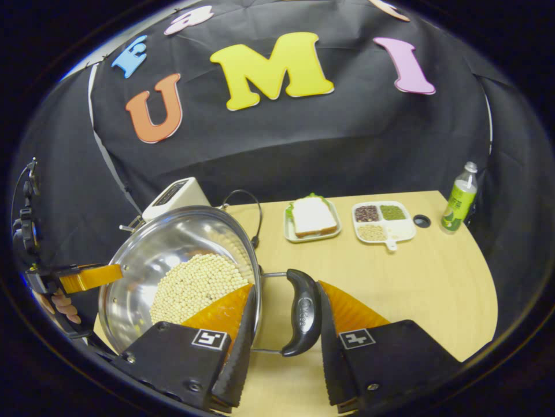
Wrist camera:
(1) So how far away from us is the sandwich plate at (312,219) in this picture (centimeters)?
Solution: 47.9 cm, roughly.
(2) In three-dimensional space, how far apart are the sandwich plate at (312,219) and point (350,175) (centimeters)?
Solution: My estimate is 30.9 cm.
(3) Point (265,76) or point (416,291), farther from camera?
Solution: Farther: point (265,76)
